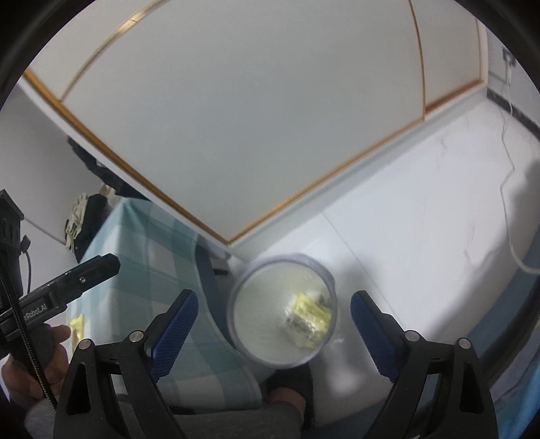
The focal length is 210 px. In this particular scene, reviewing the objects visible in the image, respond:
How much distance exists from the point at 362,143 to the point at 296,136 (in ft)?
0.69

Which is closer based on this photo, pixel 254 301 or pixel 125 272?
pixel 125 272

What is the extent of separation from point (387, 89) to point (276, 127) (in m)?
0.32

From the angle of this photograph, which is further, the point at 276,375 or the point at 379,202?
the point at 379,202

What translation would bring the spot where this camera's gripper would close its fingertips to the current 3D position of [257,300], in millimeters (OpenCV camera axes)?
(-38, 105, 295)

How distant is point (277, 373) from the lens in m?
0.41

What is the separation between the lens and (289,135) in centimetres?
39.7

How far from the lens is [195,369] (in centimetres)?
26.0

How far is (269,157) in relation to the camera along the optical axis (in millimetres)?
422

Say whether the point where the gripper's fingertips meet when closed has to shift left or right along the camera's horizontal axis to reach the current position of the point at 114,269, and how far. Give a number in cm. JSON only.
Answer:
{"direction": "left", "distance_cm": 13.5}

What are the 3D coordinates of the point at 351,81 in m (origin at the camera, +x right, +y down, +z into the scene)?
(0.163, -0.326, 0.332)

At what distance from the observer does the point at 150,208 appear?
42.1cm

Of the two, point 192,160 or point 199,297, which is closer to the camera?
point 192,160

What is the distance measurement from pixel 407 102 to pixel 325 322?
0.64 metres

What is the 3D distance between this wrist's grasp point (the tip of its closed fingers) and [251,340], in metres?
0.29

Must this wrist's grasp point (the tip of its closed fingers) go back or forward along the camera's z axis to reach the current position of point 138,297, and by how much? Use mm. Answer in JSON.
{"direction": "forward", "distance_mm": 144}

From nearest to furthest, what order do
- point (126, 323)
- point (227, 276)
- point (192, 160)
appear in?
point (126, 323) < point (192, 160) < point (227, 276)

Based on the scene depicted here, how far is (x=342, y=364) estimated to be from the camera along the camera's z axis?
42.7cm

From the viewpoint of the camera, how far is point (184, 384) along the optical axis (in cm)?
22.2

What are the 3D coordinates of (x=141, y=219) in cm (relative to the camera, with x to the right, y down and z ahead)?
(-29.1, -3.2, 38.4)

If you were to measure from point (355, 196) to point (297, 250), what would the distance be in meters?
0.25

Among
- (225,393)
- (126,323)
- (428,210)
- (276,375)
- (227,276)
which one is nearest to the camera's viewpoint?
(126,323)

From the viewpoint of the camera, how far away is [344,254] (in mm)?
554

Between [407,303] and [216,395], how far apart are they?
1.528 ft

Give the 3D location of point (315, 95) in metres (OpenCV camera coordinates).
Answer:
(0.080, -0.274, 0.341)

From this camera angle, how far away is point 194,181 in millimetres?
390

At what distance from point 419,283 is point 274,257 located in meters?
0.38
